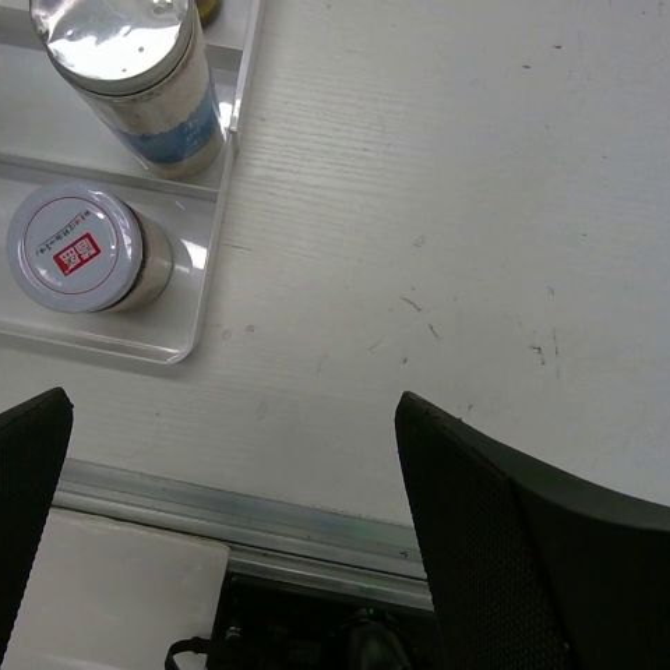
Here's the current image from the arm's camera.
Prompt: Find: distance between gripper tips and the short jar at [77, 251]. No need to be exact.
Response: Approx. 139 mm.

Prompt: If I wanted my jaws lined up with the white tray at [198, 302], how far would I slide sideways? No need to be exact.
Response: 27 mm to the left.

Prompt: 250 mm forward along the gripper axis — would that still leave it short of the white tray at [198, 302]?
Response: Nope.

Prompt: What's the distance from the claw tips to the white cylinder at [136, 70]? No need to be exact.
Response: Approx. 125 mm.

